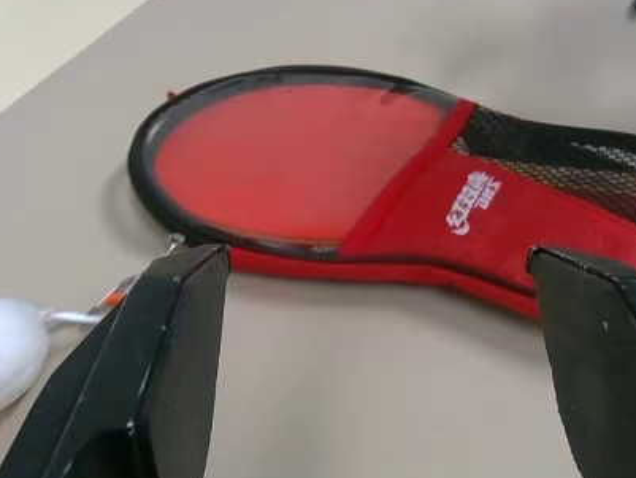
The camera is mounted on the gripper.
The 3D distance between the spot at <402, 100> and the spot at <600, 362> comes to 28.7 cm.
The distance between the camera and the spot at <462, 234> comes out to 25.2 cm.
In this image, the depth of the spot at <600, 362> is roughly 7.9 cm.
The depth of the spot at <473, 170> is 27.8 cm.
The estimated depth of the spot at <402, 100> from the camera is 35.0 cm.
